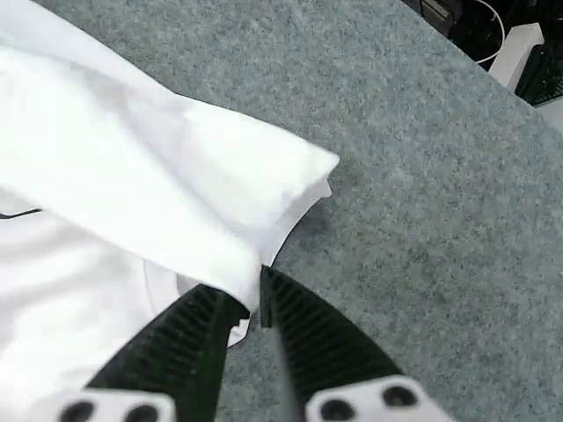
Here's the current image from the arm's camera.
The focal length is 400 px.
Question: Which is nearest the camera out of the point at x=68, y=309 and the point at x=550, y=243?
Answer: the point at x=68, y=309

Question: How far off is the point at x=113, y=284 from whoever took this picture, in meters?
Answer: ~0.214 meters

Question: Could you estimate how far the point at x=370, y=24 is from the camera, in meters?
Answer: ~0.269 meters

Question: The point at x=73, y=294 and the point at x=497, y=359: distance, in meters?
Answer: ~0.270 meters

